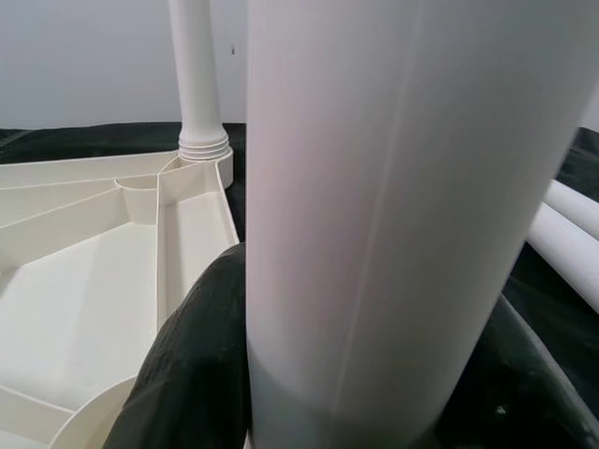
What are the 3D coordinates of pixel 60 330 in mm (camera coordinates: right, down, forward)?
(-152, 72, 241)

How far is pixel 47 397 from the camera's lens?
203mm

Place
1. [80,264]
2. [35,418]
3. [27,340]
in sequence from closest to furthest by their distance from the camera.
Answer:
[35,418], [27,340], [80,264]

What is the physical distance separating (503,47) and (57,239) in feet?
1.211

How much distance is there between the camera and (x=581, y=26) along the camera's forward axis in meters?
0.039

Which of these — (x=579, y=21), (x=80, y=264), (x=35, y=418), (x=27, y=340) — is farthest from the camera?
(x=80, y=264)

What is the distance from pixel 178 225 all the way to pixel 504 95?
338 millimetres

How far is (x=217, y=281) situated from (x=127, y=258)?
11.01 inches

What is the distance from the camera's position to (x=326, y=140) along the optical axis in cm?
5.1

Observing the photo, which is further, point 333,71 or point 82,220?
point 82,220

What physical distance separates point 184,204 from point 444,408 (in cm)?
34.9

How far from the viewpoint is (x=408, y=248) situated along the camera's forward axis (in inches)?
2.15

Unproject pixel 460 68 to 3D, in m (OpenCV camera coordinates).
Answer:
(0.019, -0.017, 0.043)

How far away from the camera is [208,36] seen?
343 millimetres

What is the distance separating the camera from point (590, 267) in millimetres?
288

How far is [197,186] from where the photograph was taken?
385 mm

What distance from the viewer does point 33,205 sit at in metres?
0.339

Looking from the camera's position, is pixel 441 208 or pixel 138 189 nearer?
pixel 441 208

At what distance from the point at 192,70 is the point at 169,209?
13.3cm

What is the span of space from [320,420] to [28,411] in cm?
20.5

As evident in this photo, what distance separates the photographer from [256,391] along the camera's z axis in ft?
0.202

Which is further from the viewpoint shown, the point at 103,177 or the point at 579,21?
the point at 103,177

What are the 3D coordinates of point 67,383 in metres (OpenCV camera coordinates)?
(-0.127, 0.091, 0.208)
